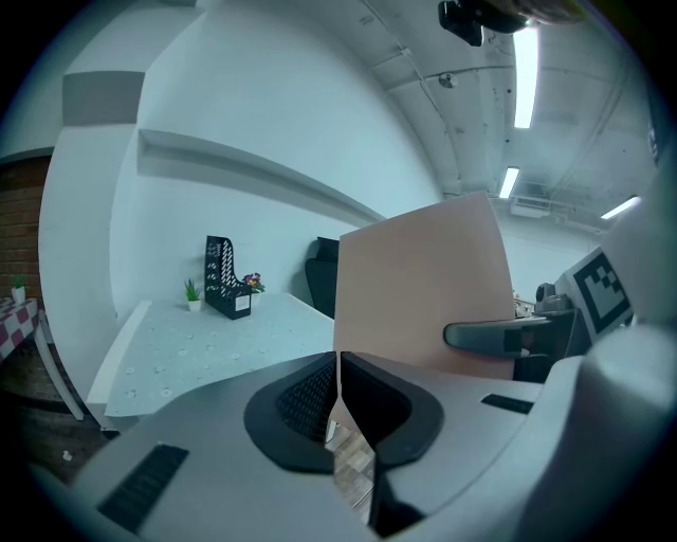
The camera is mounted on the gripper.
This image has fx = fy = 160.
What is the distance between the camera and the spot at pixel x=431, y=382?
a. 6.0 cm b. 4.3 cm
a. 6.0 cm
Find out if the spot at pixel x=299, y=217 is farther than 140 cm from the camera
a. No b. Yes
a. No
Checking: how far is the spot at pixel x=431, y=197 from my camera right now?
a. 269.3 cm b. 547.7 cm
a. 269.3 cm
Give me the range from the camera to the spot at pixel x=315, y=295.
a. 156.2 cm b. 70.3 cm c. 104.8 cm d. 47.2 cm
c. 104.8 cm
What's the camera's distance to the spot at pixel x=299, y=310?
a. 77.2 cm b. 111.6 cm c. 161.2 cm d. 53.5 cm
a. 77.2 cm
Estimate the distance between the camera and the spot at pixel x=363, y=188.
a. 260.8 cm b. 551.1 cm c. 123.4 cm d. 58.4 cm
c. 123.4 cm
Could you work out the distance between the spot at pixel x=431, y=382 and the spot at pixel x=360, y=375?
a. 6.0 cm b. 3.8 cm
b. 3.8 cm
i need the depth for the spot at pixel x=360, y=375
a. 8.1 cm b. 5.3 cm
a. 8.1 cm
